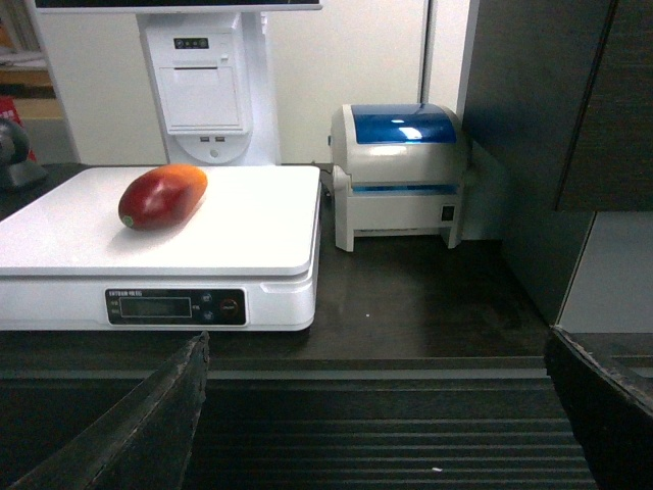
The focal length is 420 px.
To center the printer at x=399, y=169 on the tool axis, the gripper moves 6 centimeters right and 9 centimeters down.
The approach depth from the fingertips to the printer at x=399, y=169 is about 41 centimeters.
